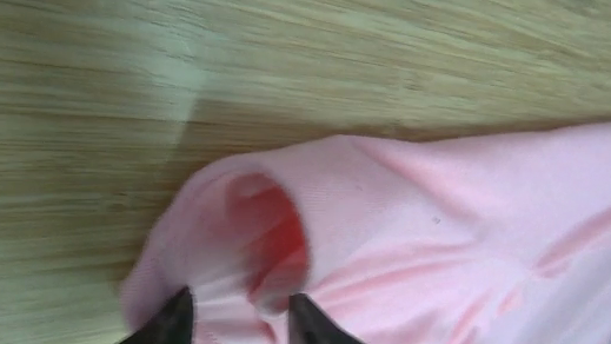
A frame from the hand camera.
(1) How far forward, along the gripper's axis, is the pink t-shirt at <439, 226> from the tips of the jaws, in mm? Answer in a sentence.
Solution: Counting only the direction the gripper points, the pink t-shirt at <439, 226> is ahead of the jaw tips by 36 millimeters.
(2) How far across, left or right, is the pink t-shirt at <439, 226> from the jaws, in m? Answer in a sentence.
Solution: To line the gripper up with the pink t-shirt at <439, 226>, it needs to move 0.077 meters to the right.
